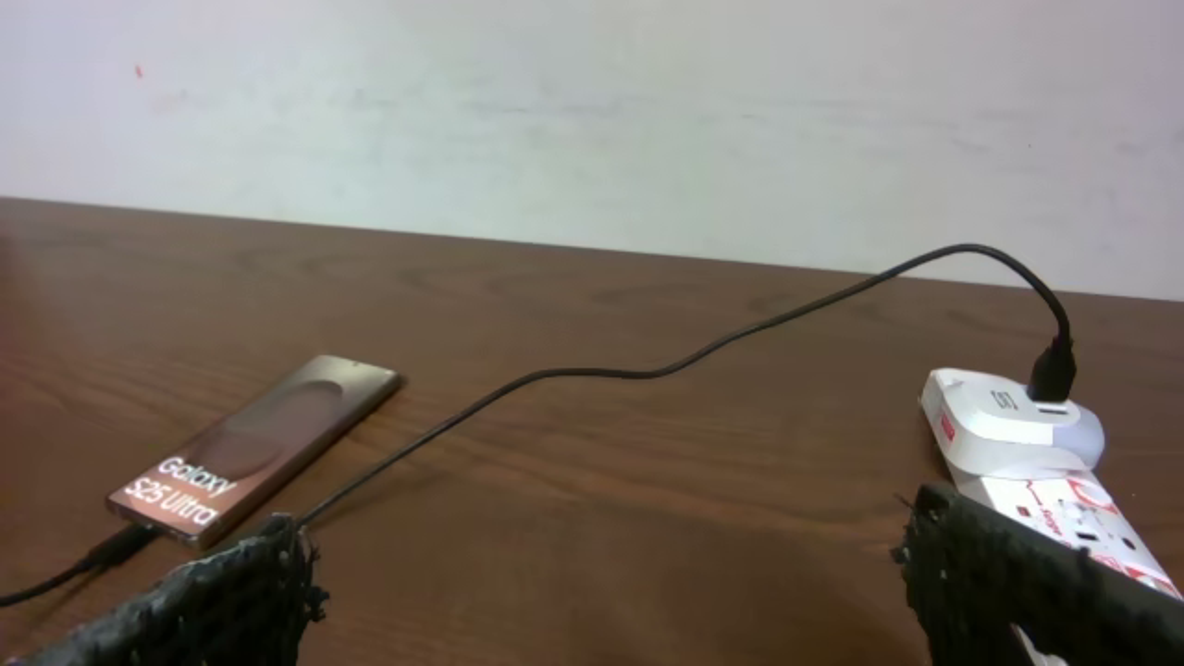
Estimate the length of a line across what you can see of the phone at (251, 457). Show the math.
Real span ≈ 15.8 cm
Opposite edges: (152, 525), (383, 368)
Span in the image = √((383 − 152)² + (525 − 368)²) = 279 px
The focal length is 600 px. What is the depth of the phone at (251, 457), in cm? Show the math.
Depth = focal length × real span / span in the image = 600 × 15.8 / 279 = 34.0 cm
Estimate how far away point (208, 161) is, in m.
0.694
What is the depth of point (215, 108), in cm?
65.7
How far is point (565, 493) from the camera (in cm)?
33.7
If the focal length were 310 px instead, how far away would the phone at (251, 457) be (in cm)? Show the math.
Depth = focal length × real span / span in the image = 310 × 15.8 / 279 = 17.6 cm
